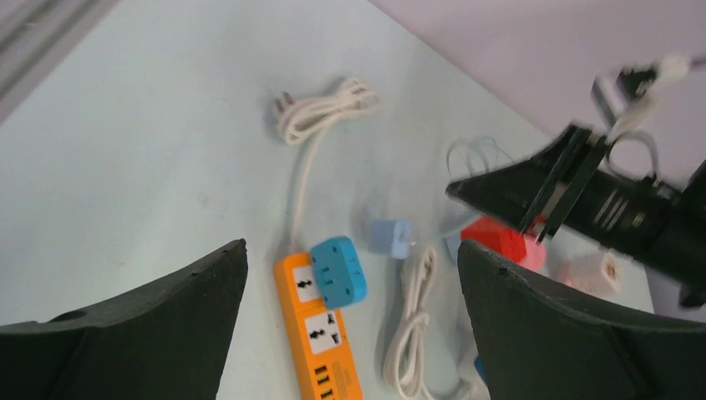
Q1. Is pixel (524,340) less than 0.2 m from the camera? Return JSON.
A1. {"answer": true}

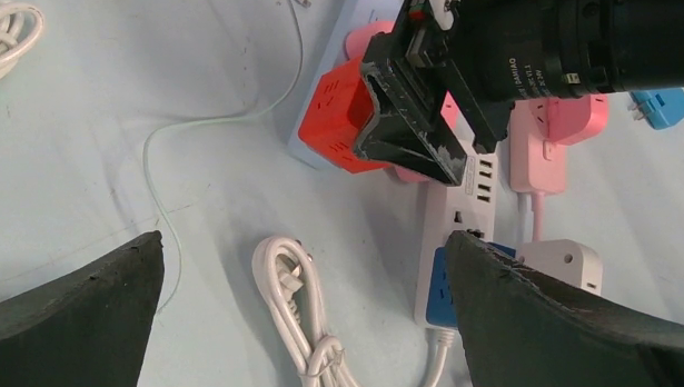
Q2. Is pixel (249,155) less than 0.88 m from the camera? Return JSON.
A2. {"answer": true}

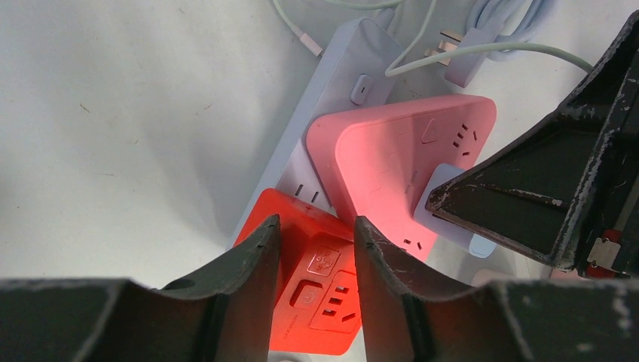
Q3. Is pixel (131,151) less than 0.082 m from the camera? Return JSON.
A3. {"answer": false}

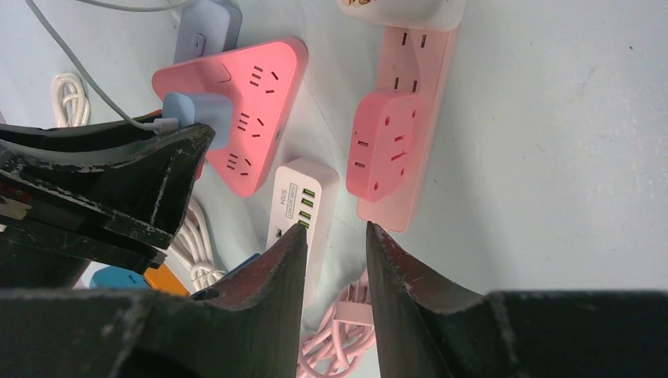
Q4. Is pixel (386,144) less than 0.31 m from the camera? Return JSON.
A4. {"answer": true}

